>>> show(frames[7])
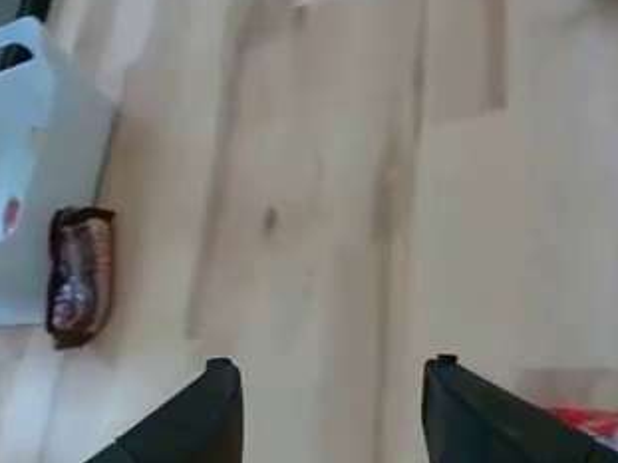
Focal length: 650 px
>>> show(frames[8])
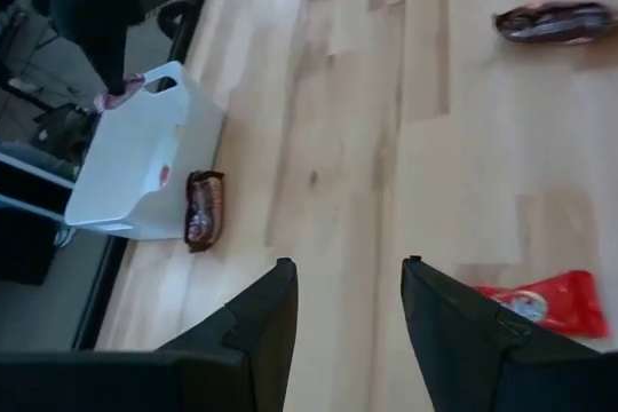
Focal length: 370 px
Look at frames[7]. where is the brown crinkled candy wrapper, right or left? left
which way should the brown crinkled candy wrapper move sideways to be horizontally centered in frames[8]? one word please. right
